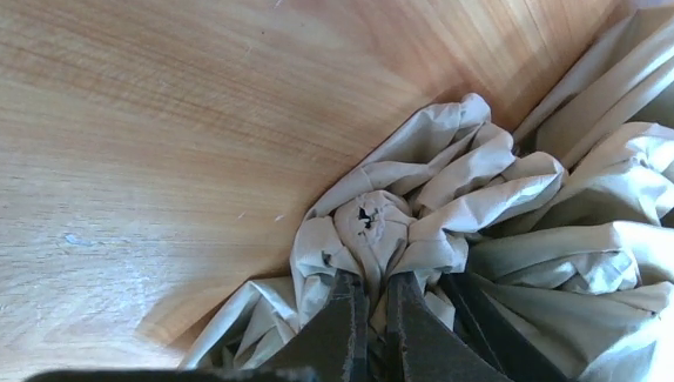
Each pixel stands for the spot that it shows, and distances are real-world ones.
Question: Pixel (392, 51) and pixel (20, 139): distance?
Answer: The straight-line distance between pixel (392, 51) and pixel (20, 139) is 7.5 cm.

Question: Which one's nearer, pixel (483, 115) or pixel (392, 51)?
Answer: Between pixel (483, 115) and pixel (392, 51), the one that comes first in depth is pixel (392, 51).

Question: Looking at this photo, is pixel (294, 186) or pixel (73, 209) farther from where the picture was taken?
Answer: When pixel (294, 186) and pixel (73, 209) are compared by camera distance, the farther is pixel (294, 186).

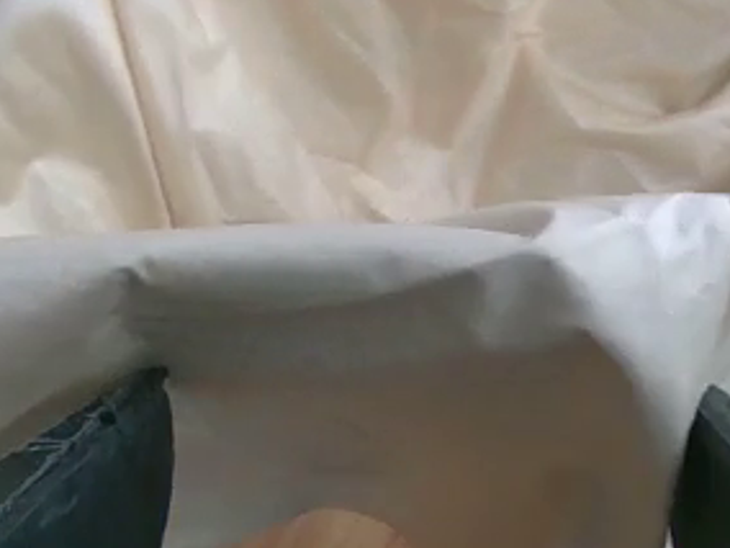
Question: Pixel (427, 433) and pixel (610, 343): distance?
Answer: The straight-line distance between pixel (427, 433) and pixel (610, 343) is 3.7 cm.

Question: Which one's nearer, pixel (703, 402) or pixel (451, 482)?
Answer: Between pixel (703, 402) and pixel (451, 482), the one that comes first in depth is pixel (703, 402).

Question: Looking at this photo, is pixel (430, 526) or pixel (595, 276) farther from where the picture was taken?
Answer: When pixel (430, 526) and pixel (595, 276) are compared by camera distance, the farther is pixel (430, 526).

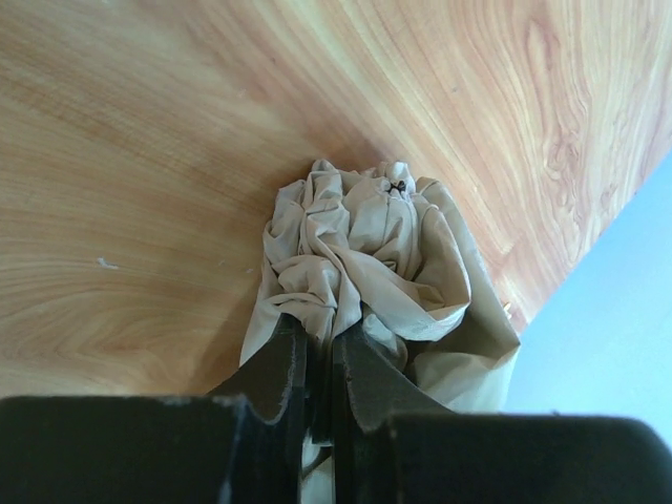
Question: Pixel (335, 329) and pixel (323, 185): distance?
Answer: The straight-line distance between pixel (335, 329) and pixel (323, 185) is 4.8 cm.

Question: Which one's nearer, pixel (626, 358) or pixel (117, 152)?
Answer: Between pixel (626, 358) and pixel (117, 152), the one that comes first in depth is pixel (117, 152).

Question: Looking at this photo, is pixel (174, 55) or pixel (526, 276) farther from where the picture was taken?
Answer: When pixel (174, 55) and pixel (526, 276) are compared by camera distance, the farther is pixel (526, 276).

